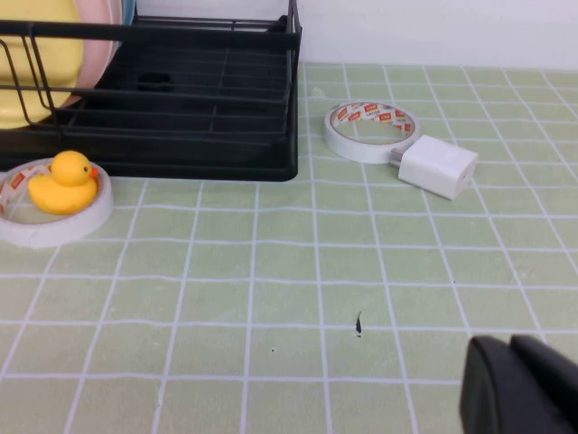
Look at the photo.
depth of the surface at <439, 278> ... 41.6 centimetres
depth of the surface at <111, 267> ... 40.4 centimetres
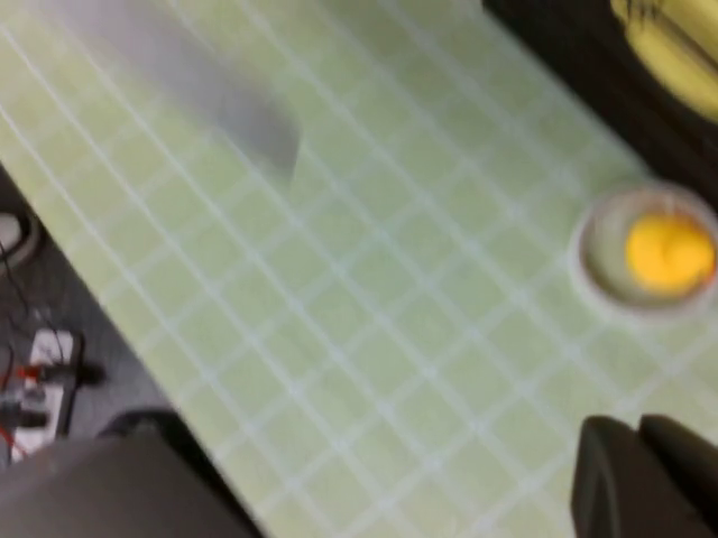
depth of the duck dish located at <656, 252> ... 43.0 centimetres
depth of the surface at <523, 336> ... 45.0 centimetres
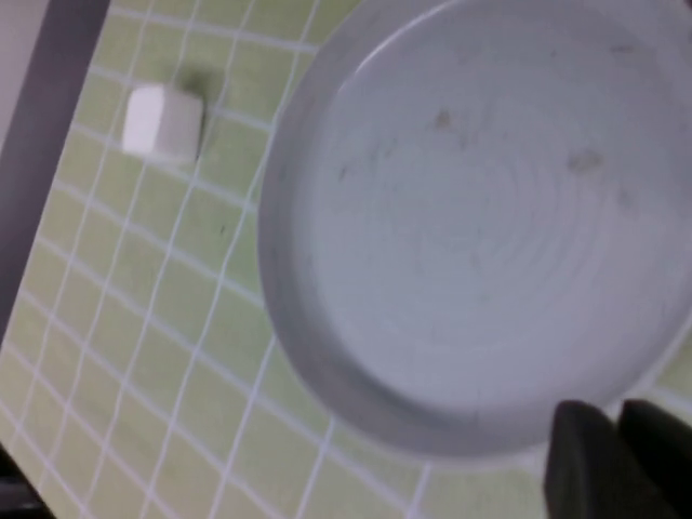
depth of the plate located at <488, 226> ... 25.0 centimetres
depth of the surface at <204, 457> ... 32.6 centimetres
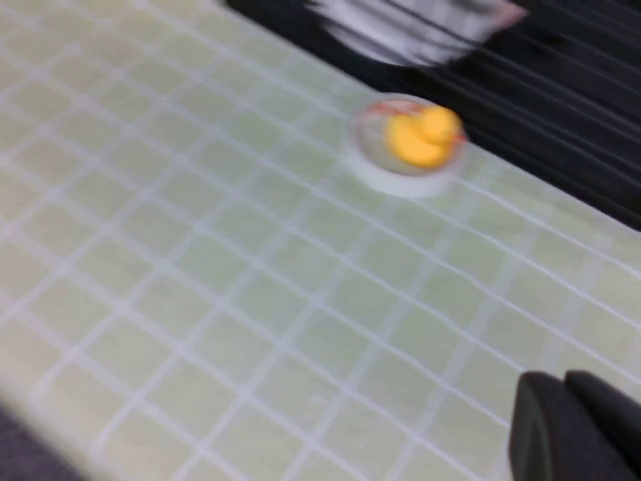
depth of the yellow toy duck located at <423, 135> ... 46.4 centimetres
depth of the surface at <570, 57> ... 55.5 centimetres
